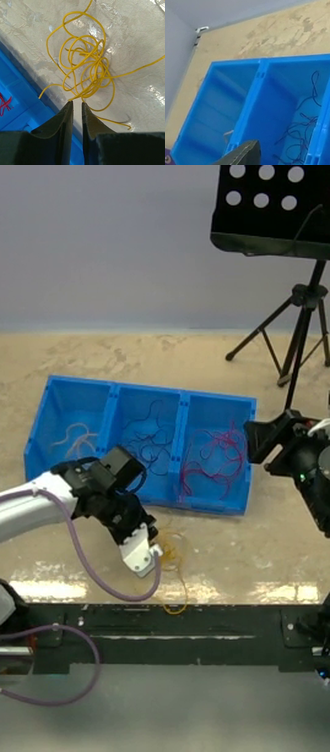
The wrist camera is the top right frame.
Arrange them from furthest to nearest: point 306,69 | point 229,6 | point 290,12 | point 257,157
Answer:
point 229,6, point 290,12, point 306,69, point 257,157

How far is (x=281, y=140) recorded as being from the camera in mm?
556

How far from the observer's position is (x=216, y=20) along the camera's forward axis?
3.223ft

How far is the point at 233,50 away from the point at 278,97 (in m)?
0.321

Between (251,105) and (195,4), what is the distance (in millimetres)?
537

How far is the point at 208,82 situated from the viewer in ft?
2.092

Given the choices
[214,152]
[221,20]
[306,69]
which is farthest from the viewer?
[221,20]

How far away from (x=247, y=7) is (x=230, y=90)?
0.317m

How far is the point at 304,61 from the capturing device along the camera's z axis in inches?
19.17

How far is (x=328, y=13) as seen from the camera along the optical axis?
68.2cm

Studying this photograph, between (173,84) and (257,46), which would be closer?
(257,46)

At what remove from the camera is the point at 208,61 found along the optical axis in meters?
0.891

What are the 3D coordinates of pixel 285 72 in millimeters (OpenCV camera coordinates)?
(68, -17, 542)

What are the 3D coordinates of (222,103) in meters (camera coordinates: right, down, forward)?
(-0.050, 0.045, 0.660)

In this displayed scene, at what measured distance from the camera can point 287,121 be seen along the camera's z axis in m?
0.570

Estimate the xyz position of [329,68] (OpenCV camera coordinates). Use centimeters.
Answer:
(13.0, -2.3, 47.0)

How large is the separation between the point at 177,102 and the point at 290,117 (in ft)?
1.333

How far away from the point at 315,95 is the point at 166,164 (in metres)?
0.377

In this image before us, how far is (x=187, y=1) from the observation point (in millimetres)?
953

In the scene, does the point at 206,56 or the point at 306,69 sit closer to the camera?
the point at 306,69

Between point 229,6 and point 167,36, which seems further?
point 167,36

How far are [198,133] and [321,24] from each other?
35.3 centimetres

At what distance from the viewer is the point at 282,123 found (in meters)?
0.559
